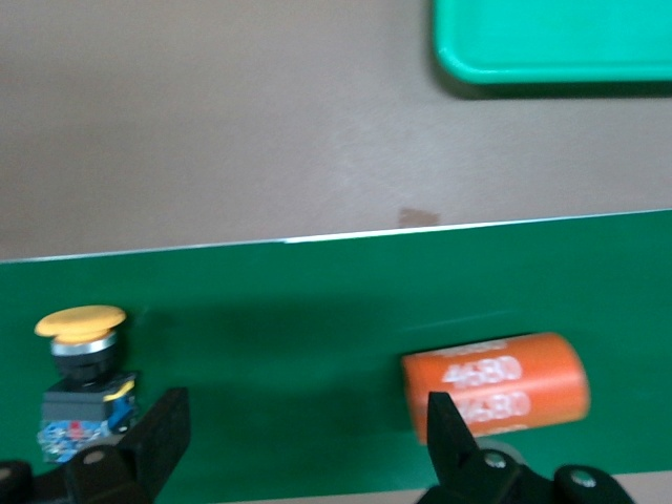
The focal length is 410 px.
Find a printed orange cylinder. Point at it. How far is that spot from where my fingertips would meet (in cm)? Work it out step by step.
Where the fingertips would meet: at (311, 401), depth ≈ 16.4 cm
Printed orange cylinder: at (494, 386), depth ≈ 20.6 cm
Ahead = object depth - fingertip depth = 20.6 - 16.4 = 4.2 cm
Right of the fingertips ≈ 9.0 cm
Down from the fingertips ≈ 0.8 cm
Total distance = sqrt(ahead^2 + right^2 + down^2) = sqrt(4.2^2 + 9.0^2 + 0.8^2) = 10.0 cm
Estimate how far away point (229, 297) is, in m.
0.228
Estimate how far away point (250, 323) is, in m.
0.229
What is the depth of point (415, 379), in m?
0.216
